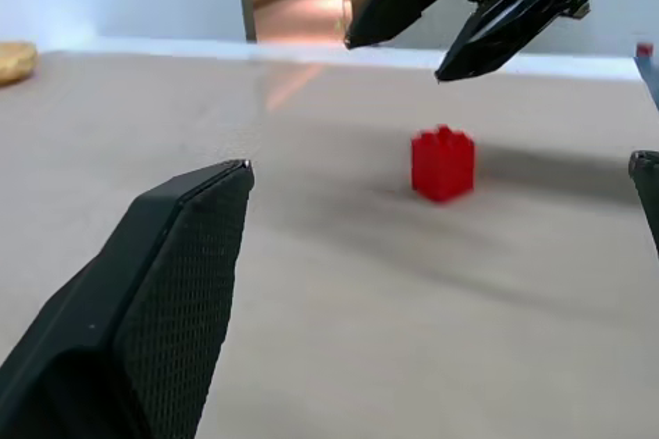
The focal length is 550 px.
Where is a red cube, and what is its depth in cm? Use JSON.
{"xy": [442, 163], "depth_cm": 34.2}
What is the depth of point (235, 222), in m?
0.093
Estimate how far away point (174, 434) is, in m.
0.068
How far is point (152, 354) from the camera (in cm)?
6.3
